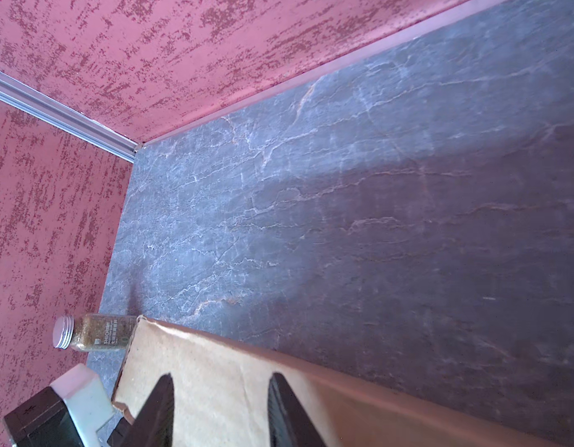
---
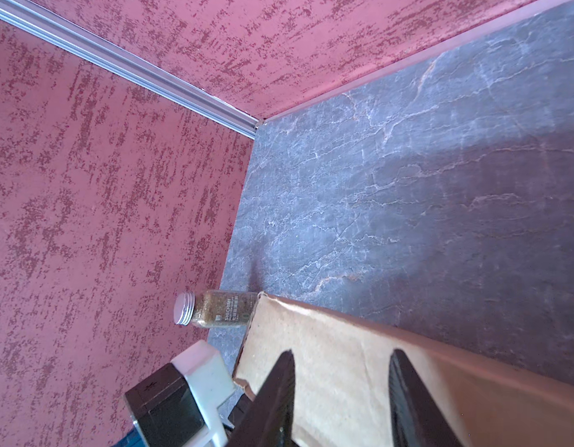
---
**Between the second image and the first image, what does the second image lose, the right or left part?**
Right

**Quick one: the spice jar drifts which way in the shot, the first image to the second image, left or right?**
Right

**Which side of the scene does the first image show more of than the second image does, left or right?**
Right

